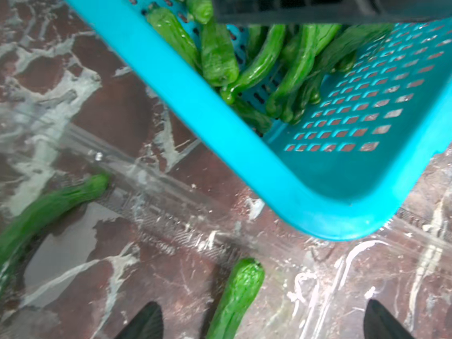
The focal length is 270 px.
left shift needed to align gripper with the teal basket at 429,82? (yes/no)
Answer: No.
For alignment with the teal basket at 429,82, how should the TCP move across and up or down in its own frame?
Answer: Right: 3.0 inches, up: 2.4 inches.
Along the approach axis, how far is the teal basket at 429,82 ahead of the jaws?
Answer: 2.4 inches.
